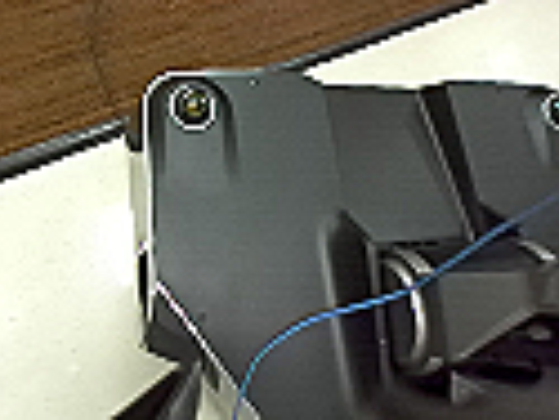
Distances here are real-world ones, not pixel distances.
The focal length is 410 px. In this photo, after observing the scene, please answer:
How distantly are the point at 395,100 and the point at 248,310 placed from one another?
0.383m

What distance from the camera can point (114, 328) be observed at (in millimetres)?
668

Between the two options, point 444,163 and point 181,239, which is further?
point 444,163

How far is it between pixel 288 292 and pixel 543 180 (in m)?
0.422

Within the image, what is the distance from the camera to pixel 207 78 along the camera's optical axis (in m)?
0.460

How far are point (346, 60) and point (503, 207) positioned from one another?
51.3 centimetres

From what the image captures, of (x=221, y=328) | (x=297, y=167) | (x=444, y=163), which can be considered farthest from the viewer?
(x=444, y=163)

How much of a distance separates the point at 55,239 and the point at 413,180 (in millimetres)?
565

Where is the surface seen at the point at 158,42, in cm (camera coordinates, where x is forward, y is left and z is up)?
(78.0, 23.6, 32.7)

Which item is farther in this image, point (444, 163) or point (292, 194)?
point (444, 163)

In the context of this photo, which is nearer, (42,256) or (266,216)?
(266,216)

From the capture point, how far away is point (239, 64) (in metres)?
0.834

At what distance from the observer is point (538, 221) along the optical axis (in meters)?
0.560

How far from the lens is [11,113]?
673mm

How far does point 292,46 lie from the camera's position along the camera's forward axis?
2.931 ft

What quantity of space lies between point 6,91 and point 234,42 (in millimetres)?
435

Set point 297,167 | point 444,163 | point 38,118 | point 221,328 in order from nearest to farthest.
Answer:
point 221,328, point 297,167, point 444,163, point 38,118

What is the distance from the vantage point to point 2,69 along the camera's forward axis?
2.223ft

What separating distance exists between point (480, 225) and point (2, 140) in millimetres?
754

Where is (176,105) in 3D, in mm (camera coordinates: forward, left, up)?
(449, 115, 118)

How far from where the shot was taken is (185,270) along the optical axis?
1.331ft

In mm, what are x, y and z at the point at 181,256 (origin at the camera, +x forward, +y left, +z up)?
(409, 100, -48)

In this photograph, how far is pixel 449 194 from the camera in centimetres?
57.6
